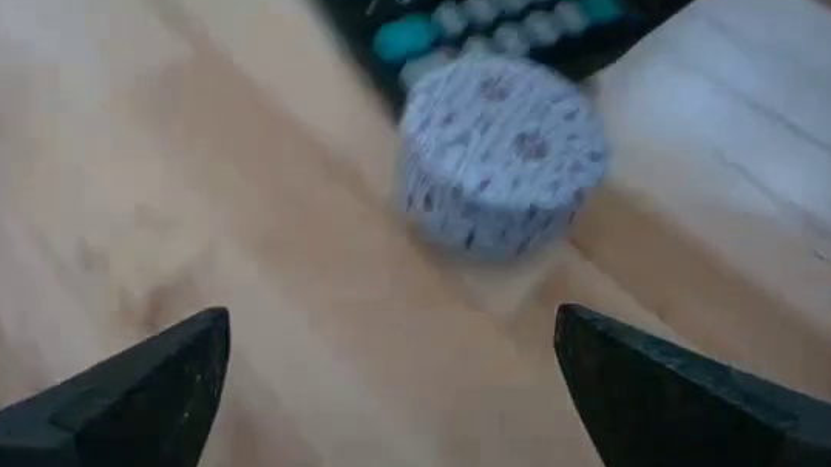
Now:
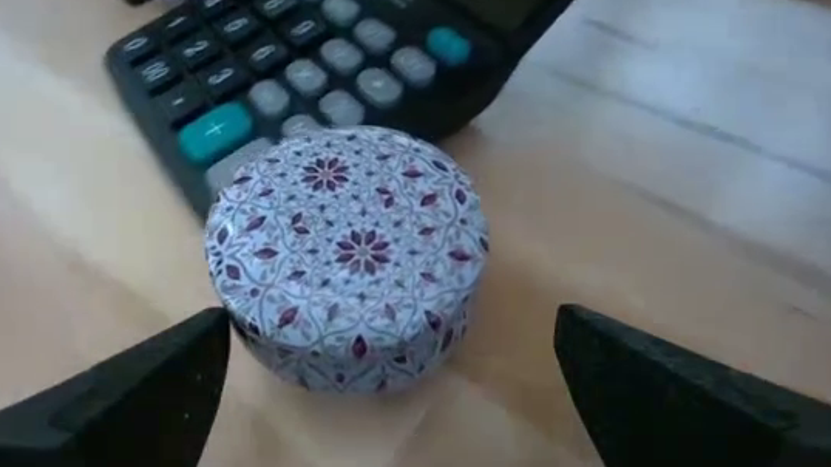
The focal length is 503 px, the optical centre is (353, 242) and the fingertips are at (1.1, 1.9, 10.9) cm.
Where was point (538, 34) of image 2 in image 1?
[673, 11]
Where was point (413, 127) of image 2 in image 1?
[562, 66]
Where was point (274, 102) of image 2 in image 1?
[455, 25]
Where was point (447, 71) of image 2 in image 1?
[596, 27]
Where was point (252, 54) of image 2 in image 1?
out of view
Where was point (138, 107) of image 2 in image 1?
[336, 7]
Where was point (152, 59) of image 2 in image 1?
out of view
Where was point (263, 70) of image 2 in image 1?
out of view
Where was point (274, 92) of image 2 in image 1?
[455, 16]
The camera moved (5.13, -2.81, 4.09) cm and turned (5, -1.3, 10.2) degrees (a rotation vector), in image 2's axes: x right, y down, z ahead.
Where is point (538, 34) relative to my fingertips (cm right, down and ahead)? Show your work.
In image 1: (673, 11)
Lens distortion: small
With the camera's turn undone = (673, 11) rotated by (-5, 1.3, -10.2) degrees = (635, 8)
Shift in x = 635 - 538 = 97 px
Pixels from centre = 635 - 353 = 282 px
Depth = (focal length · move right - pixels from centre · move ahead) / shift = (503 · 5.13 - 282 · 4.09) / 97 = (2580.39 - 1153.38) / 97 = 1427.01 / 97 = 14.7 cm
Right of the camera = (x - centre x) · depth / focal length = (538 - 353) · 14.7 / 503 = 5.4 cm
Down from the camera = (y - centre y) · depth / focal length = (34 - 242) · 14.7 / 503 = -6.1 cm
Offset = (right, down, depth) - fingertips = (5.4, -6.1, 14.7) - (1.1, 1.9, 10.9) = (4.3, -8.0, 3.8) cm
Is that point where the fingertips would close? no
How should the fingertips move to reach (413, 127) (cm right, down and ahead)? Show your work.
In image 1: (562, 66)
Lens distortion: small
With the camera's turn undone = (562, 66) rotated by (-5, 1.3, -10.2) degrees = (539, 78)
Shift in x = 539 - 413 = 126 px
Pixels from centre = 539 - 353 = 186 px
Depth = (focal length · move right - pixels from centre · move ahead) / shift = (503 · 5.13 - 186 · 4.09) / 126 = (2580.39 - 760.74) / 126 = 1819.65 / 126 = 14.4 cm
Right of the camera = (x - centre x) · depth / focal length = (413 - 353) · 14.4 / 503 = 1.7 cm
Down from the camera = (y - centre y) · depth / focal length = (127 - 242) · 14.4 / 503 = -3.3 cm
Offset = (right, down, depth) - fingertips = (1.7, -3.3, 14.4) - (1.1, 1.9, 10.9) = (0.6, -5.2, 3.5) cm
Is that point where the fingertips would close? no
